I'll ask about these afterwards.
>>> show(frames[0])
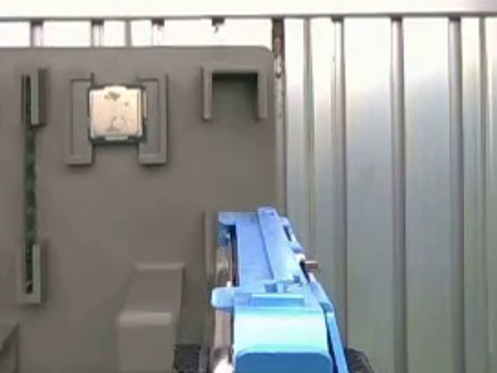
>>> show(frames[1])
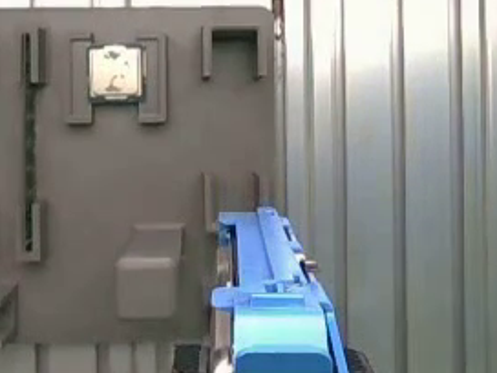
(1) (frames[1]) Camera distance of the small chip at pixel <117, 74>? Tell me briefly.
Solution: The range from the camera to the small chip at pixel <117, 74> is 459 mm.
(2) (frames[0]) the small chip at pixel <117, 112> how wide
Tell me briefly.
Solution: For the small chip at pixel <117, 112>, the width is 34 mm.
